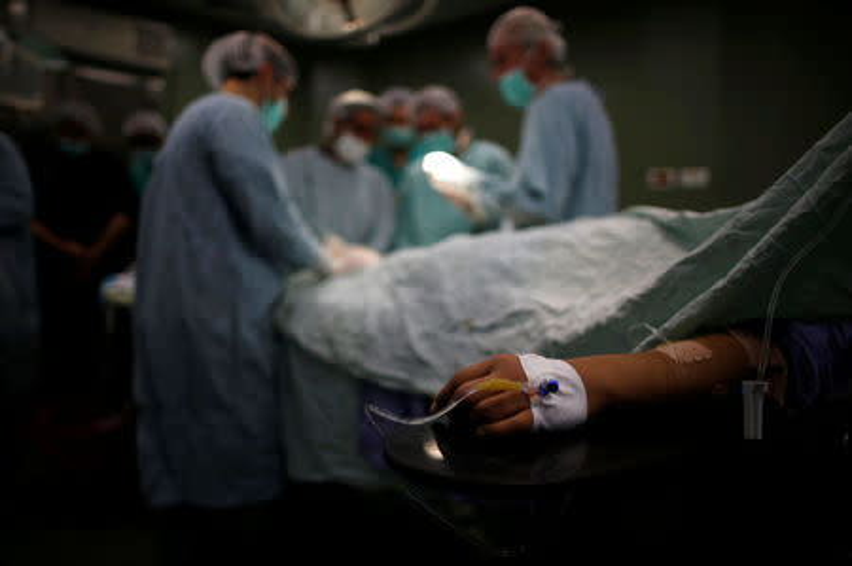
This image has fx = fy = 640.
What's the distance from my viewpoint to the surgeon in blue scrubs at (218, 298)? Approximately 1.75 m
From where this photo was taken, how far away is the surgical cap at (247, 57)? Approximately 1.90 m
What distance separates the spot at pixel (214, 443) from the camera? Approximately 1.73 m
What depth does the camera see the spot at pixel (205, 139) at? Approximately 1.75 m
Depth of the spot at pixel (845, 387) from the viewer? Approximately 1.02 m
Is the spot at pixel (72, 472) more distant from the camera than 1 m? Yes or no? Yes
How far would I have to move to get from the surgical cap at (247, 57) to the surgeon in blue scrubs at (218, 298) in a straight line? Approximately 0.72 m
